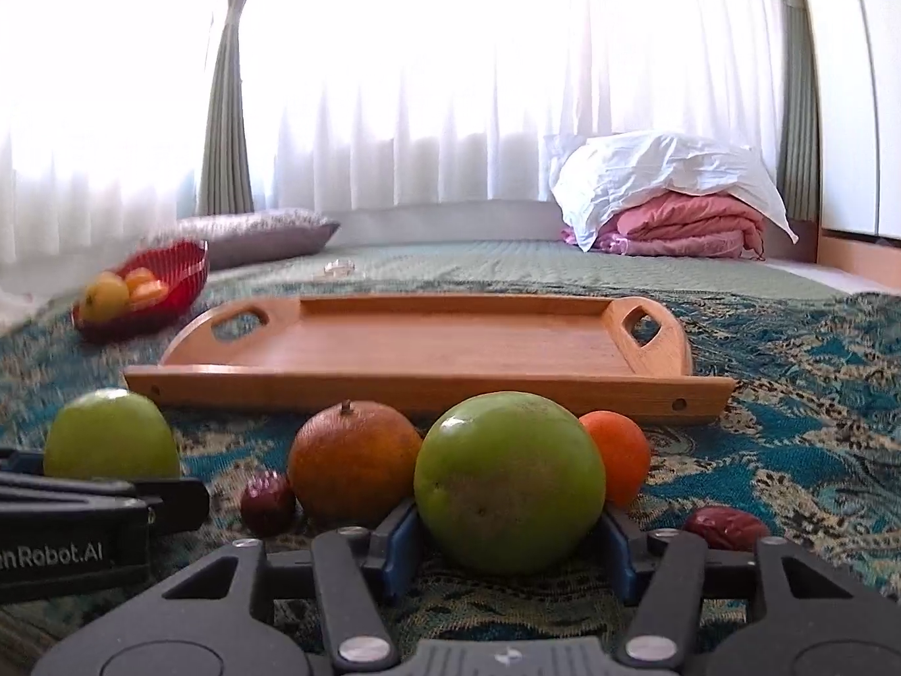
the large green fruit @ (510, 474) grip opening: 48 mm
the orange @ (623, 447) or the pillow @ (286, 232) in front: The orange
